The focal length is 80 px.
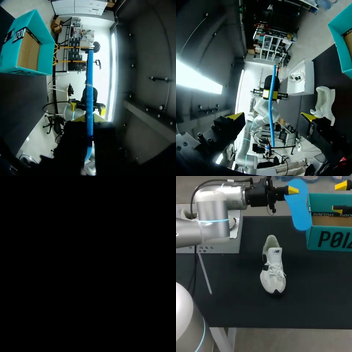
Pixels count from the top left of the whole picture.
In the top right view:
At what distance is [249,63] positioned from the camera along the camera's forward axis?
519.2 centimetres

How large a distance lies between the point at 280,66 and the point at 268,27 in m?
2.825

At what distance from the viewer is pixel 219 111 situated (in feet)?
11.158

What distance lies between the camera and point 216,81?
346.3 cm

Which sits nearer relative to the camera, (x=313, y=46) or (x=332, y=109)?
(x=332, y=109)

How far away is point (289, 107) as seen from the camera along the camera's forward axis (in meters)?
0.987

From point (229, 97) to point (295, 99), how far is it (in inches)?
191.56

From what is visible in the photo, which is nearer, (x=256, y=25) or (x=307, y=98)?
(x=307, y=98)

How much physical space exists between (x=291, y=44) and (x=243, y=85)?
3789mm

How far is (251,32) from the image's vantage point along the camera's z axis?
3628 mm

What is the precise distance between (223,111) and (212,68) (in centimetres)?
232.6

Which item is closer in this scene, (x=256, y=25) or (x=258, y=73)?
(x=256, y=25)

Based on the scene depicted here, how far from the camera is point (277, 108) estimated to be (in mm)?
1557

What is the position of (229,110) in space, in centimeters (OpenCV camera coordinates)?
(-231.7, 147.4, 463.3)

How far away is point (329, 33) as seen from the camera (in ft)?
2.844

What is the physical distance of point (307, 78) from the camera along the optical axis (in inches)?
20.75

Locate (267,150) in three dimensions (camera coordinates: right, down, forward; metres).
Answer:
(0.032, 1.669, 1.579)
